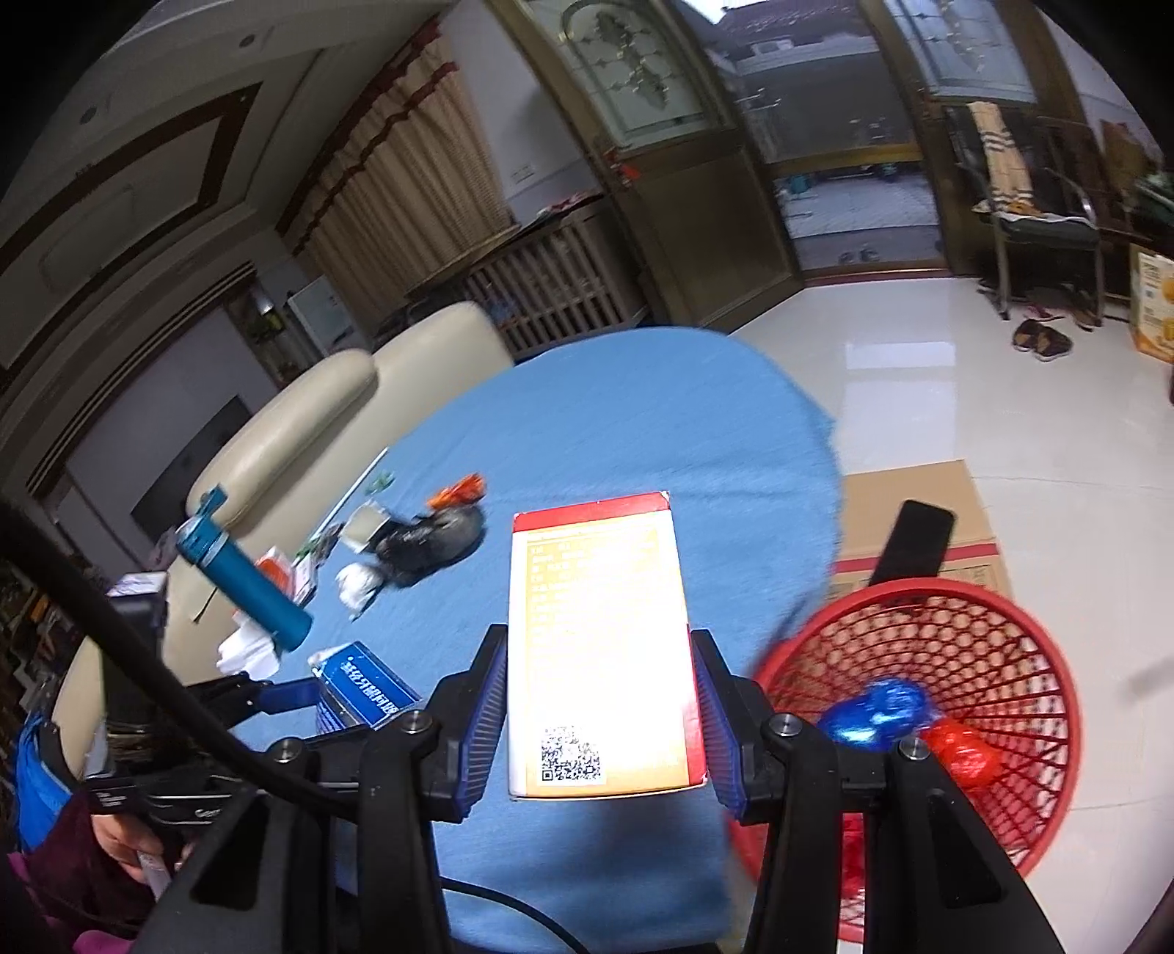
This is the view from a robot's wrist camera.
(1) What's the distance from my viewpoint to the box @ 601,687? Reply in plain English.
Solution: Roughly 10.4 centimetres.
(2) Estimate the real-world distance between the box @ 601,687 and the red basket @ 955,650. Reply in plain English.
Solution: Best guess: 31.5 centimetres.
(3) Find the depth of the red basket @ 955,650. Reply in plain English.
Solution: The camera is 25.0 centimetres from the red basket @ 955,650.
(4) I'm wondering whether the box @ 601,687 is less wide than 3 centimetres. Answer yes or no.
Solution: No
